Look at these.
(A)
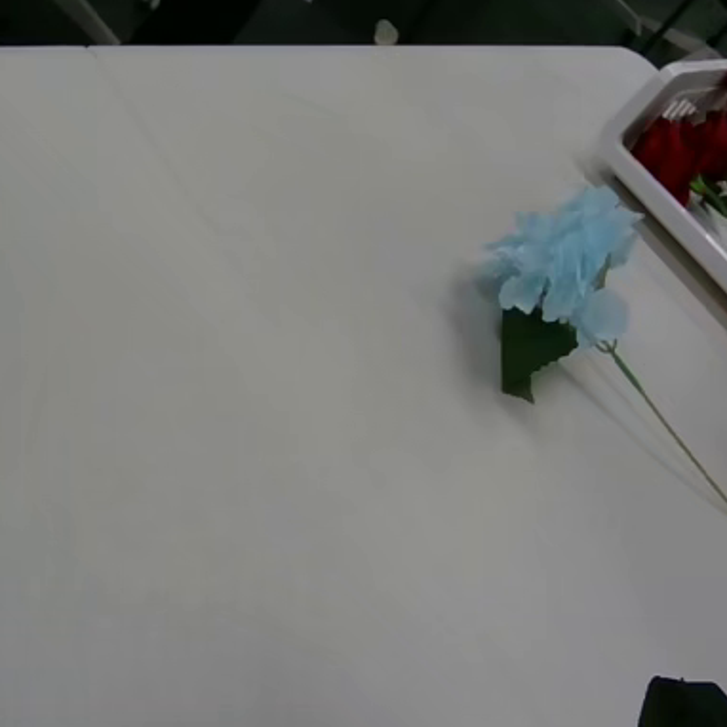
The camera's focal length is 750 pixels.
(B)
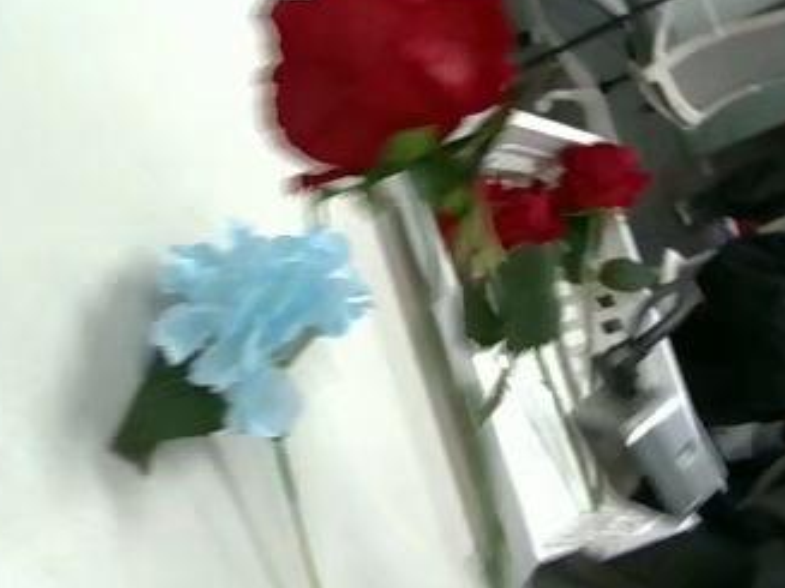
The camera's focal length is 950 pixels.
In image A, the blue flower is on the right.
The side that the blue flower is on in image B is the left.
